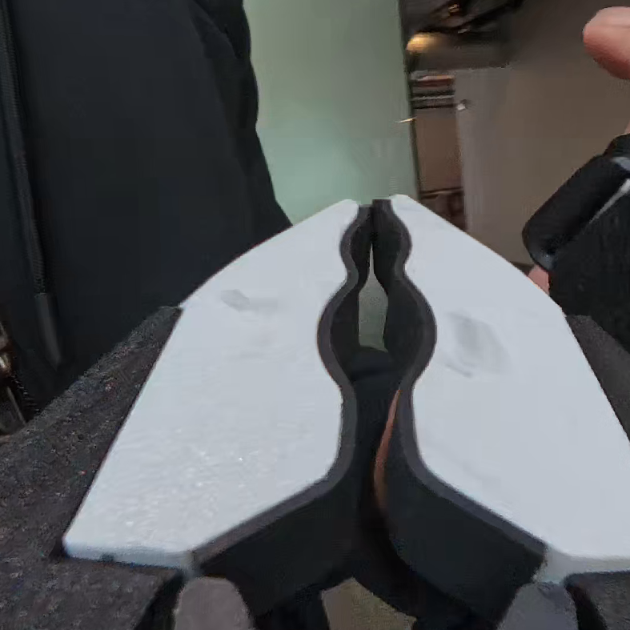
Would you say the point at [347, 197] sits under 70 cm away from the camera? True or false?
False
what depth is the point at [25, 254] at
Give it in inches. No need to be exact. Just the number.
9
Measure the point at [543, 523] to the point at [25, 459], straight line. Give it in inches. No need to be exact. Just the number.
2
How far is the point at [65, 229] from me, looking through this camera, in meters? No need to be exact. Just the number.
0.24
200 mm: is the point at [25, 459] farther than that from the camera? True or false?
False
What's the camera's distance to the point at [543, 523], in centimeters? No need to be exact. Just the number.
7
